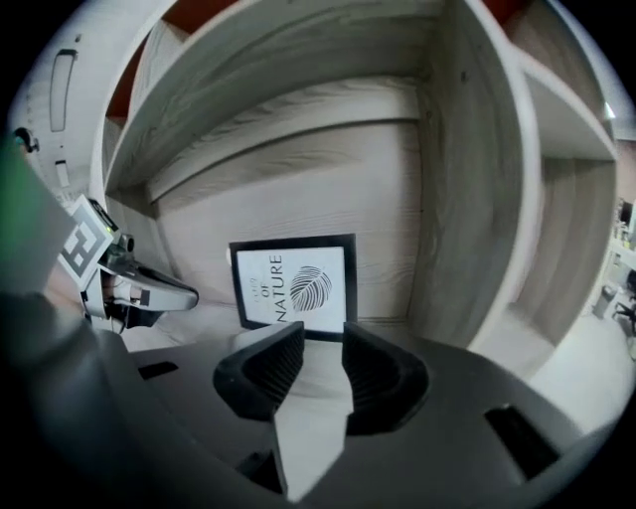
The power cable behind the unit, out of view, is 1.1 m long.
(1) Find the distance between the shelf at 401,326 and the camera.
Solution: 20.9 centimeters.
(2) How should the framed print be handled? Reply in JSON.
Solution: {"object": "framed print", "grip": "hold by the dark frame edge", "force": "gentle", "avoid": "pressing on the front face"}
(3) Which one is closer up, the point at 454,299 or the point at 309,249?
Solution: The point at 454,299.
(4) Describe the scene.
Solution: A gripper with two black ridged fingers faces a pale wood-grain shelving unit. A dark-framed picture sits in the compartment ahead, and another device with a black-and-white square marker is at the left. Part of a bright room shows at the edges.
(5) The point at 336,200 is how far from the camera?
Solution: 18.7 centimeters.
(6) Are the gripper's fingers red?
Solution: No, the gripper's fingers are black.
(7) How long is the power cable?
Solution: 1.1 m long
